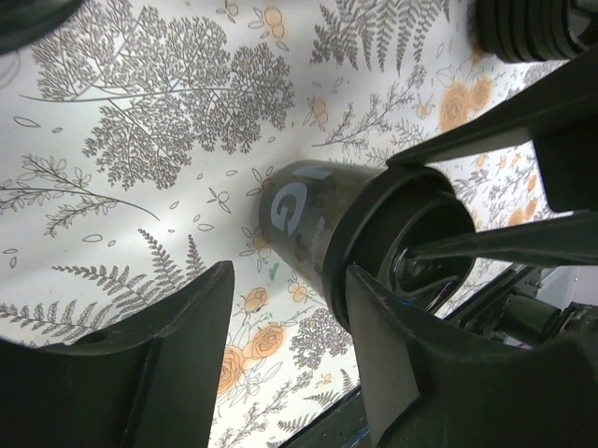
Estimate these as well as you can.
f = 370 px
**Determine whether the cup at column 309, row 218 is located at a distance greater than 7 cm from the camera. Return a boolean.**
true

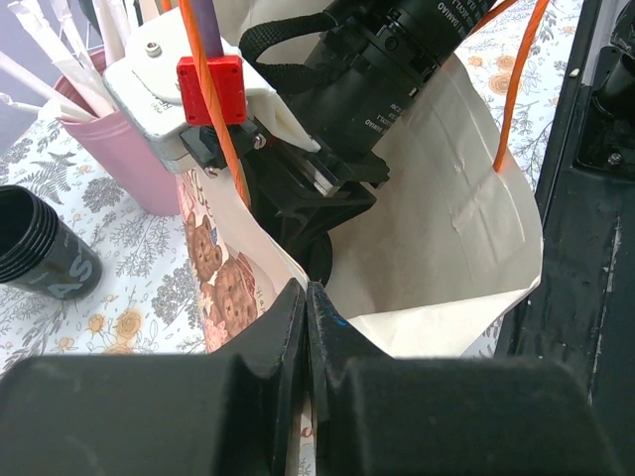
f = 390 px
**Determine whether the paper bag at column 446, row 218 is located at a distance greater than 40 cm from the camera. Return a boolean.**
false

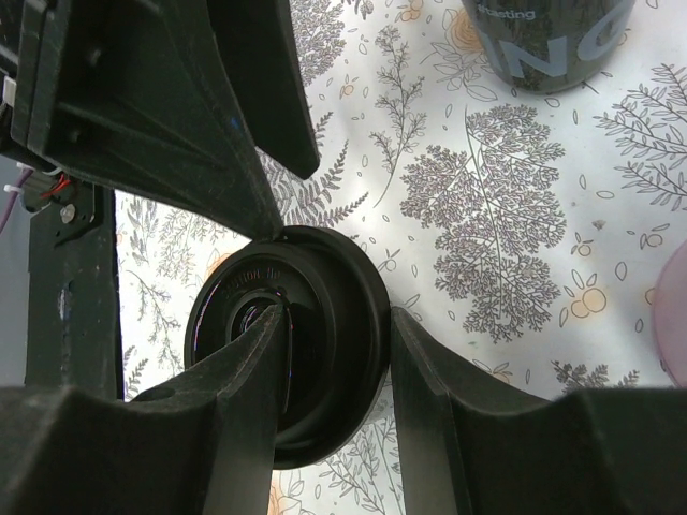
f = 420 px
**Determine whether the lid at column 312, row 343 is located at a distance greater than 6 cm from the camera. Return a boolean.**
true

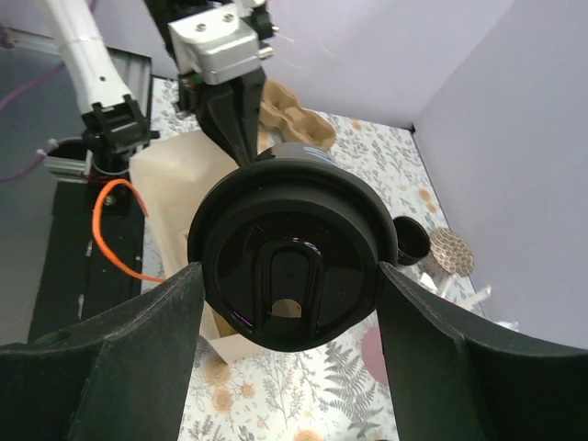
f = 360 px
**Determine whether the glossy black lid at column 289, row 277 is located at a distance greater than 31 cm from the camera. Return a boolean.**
false

